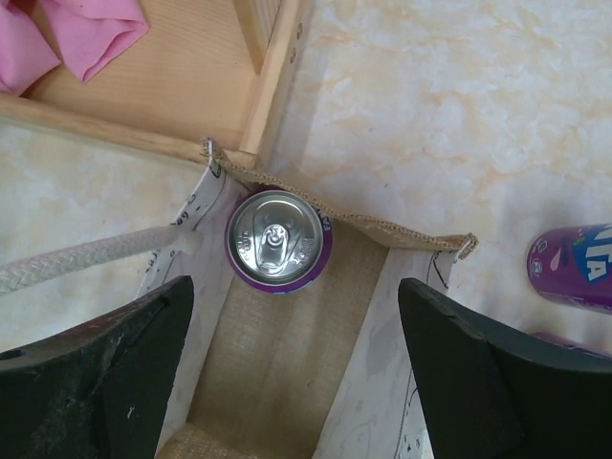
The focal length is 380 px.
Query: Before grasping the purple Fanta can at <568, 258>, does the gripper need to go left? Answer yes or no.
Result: no
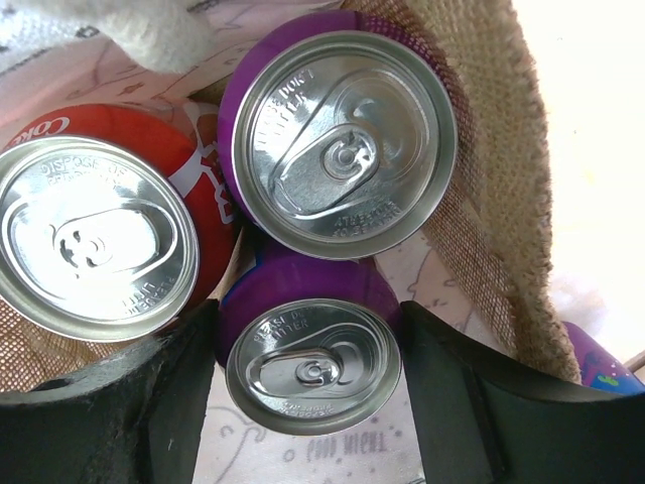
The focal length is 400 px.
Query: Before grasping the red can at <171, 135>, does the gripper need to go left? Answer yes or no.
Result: yes
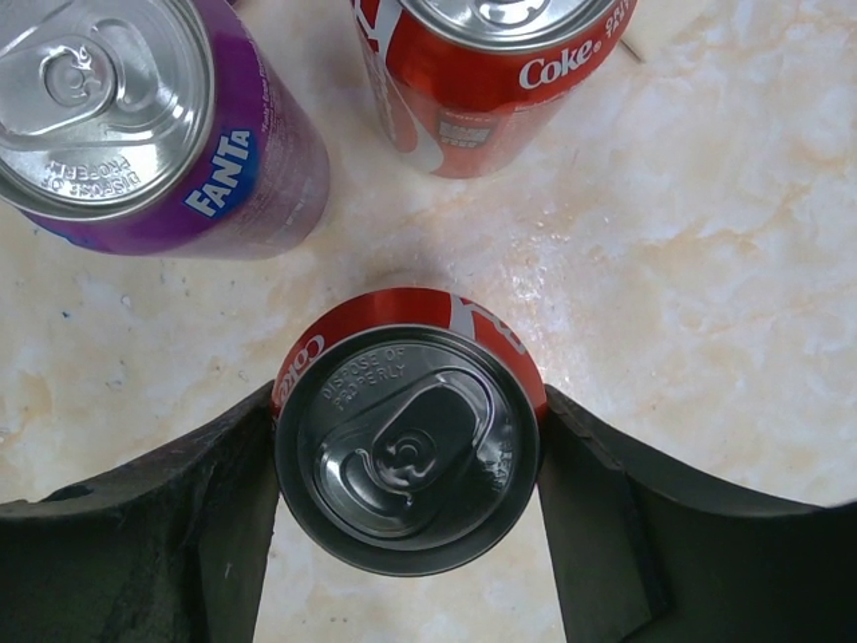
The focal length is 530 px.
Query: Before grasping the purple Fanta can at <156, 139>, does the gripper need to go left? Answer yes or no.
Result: yes
